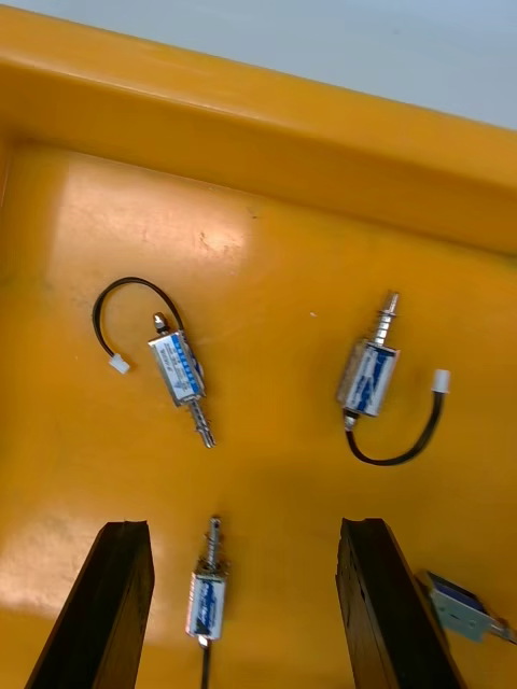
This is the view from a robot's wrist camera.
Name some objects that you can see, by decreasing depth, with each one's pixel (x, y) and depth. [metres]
- small metal solenoid: [209, 578]; 0.185 m
- orange plastic bin: [278, 211]; 0.184 m
- small metal solenoid: [458, 608]; 0.179 m
- small metal solenoid: [181, 373]; 0.176 m
- small metal solenoid: [369, 368]; 0.175 m

